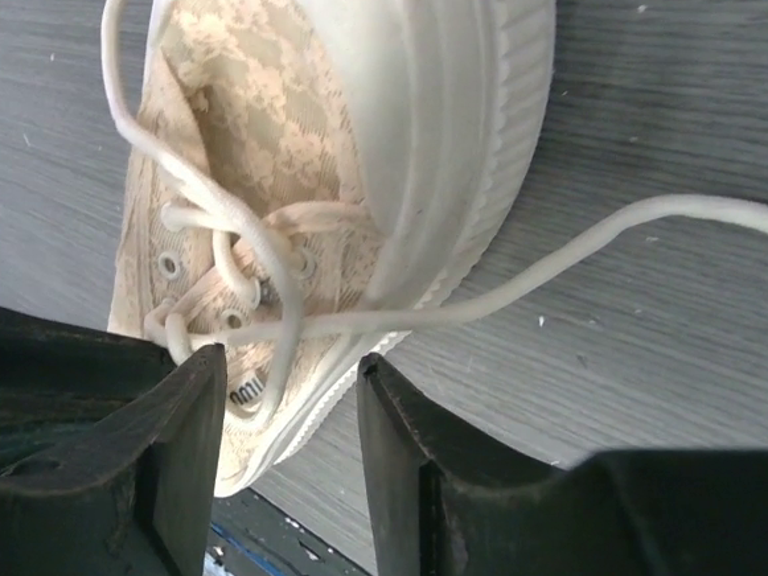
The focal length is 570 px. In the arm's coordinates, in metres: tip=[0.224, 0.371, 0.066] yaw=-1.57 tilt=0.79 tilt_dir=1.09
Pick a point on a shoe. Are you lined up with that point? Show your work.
Shoe: pixel (333, 128)
Going straight down, the gripper lands at: (289, 362)
Offset right in the picture ~ 0.010 m
Offset up in the picture ~ 0.062 m
Picture right, in the arm's axes = (cos(yaw), sin(yaw)) = (cos(-1.57), sin(-1.57)) = (0.001, -1.000)
Picture up, in the arm's axes = (-sin(yaw), cos(yaw)) = (1.000, 0.001)
Move = offset right * picture right + offset up * picture up = 0.010 * (0.001, -1.000) + 0.062 * (1.000, 0.001) = (0.062, -0.010) m
New position = tip + move = (0.224, 0.371) + (0.062, -0.010) = (0.286, 0.361) m
Length of the move = sqrt(0.062**2 + (-0.010)**2) = 0.063 m
Lined up (within 0.02 m)? 0.063 >= 0.02, so no
